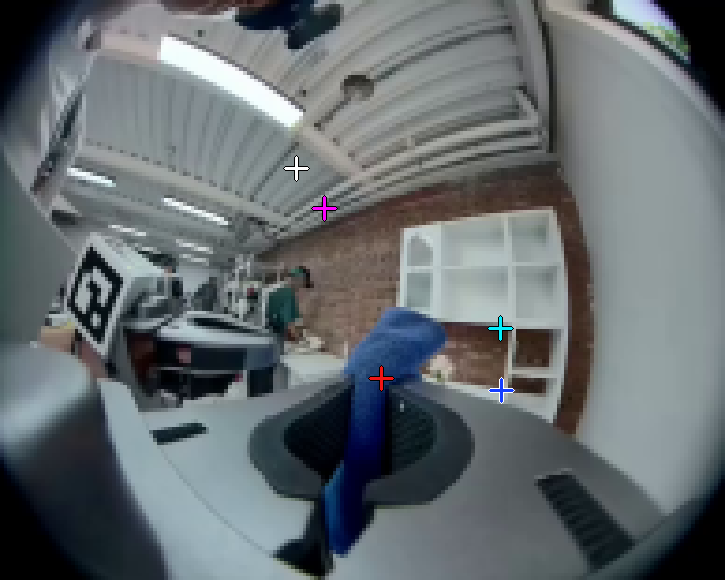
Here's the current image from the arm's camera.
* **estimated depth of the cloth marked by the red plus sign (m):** 0.09
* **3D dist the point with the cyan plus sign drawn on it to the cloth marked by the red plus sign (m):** 1.30
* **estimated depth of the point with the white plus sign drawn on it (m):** 1.92
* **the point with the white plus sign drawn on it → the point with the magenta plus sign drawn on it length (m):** 0.64
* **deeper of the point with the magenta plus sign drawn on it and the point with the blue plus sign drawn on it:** point with the magenta plus sign drawn on it
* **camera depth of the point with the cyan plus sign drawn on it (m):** 0.99
